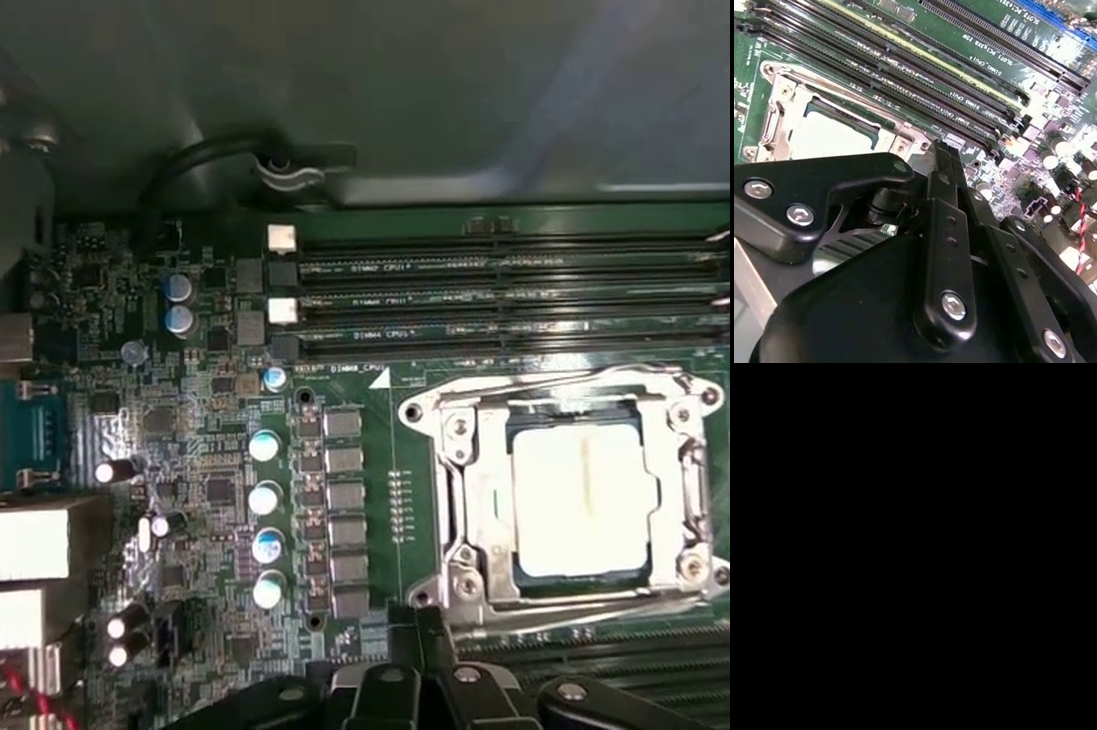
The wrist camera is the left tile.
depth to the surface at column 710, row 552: 0.18 m
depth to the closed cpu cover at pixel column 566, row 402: 0.18 m
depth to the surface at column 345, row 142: 0.15 m
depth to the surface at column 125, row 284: 0.18 m
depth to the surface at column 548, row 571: 0.17 m
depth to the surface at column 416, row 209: 0.19 m
